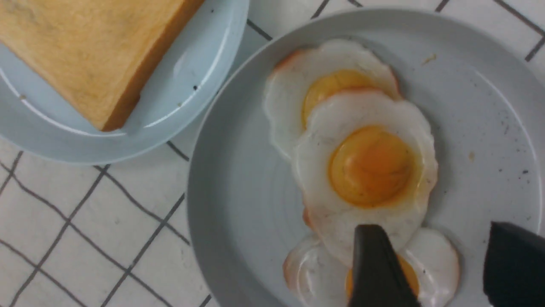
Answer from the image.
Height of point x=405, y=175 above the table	19 mm
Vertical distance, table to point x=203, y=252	17 mm
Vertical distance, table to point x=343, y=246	19 mm
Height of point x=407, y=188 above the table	16 mm
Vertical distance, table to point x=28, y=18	17 mm
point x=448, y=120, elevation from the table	0 mm
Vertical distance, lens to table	208 mm
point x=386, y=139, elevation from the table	19 mm
